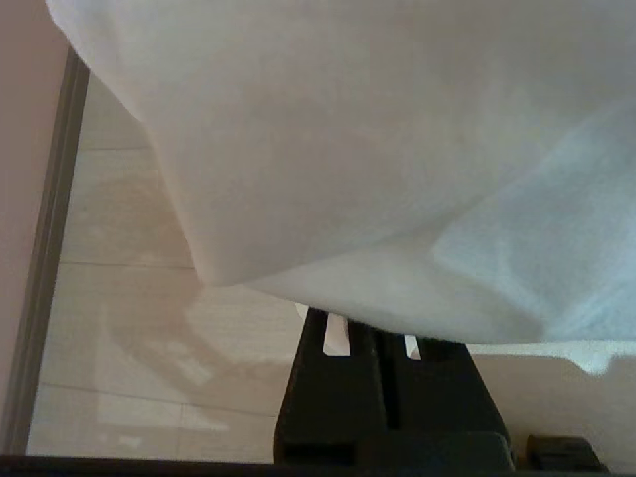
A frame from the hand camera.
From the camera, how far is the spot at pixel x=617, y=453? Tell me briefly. The depth is 469 millimetres.
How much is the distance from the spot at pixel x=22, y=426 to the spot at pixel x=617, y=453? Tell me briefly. Around 829 millimetres.
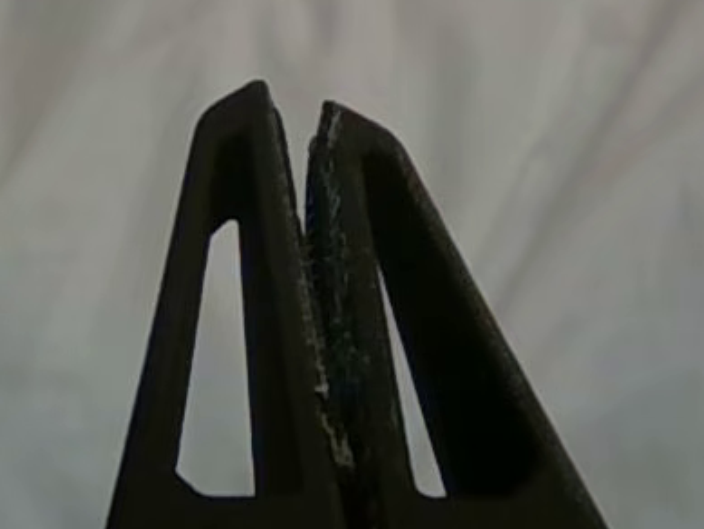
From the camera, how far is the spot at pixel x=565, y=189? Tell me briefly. The depth is 409 millimetres.
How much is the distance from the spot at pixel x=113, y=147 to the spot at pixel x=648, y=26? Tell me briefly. Around 210 millimetres.
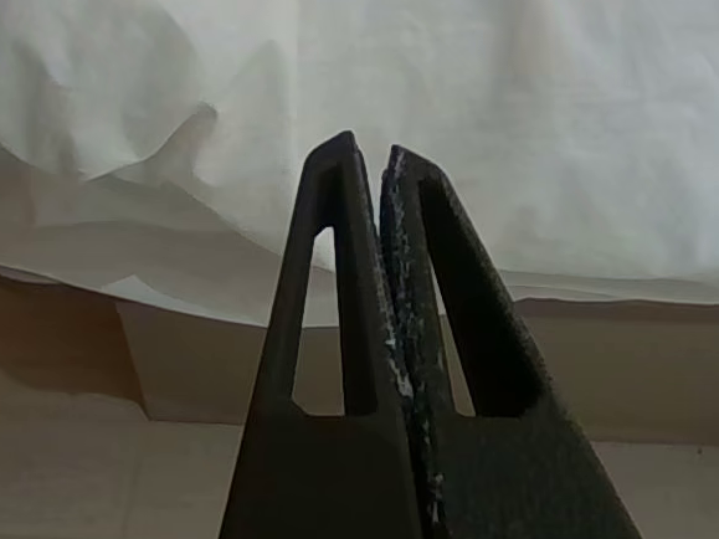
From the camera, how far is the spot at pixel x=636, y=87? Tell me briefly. The depth is 381 millimetres.
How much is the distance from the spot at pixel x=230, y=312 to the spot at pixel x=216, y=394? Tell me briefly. Around 272 millimetres.
